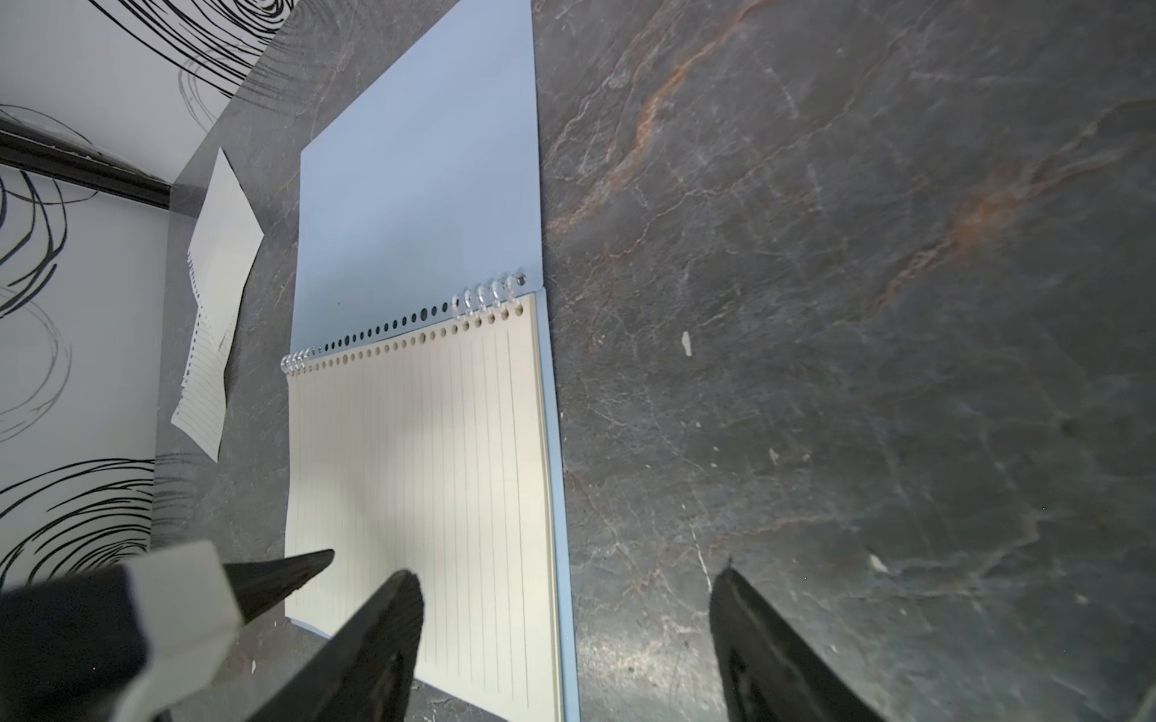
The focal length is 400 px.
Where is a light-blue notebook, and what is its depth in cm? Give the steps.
Pixel: (419, 171)
Endpoints: (394, 64), (434, 683)
Size in the image = sqrt((434 - 394)**2 + (683 - 64)**2) = 620 px
Real size ~ 36.1 cm
Depth = focal length * real size / size in the image = 400 * 36.1 / 620 = 23.3 cm
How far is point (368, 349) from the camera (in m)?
0.274
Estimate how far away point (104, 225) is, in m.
0.618
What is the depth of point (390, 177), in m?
0.274
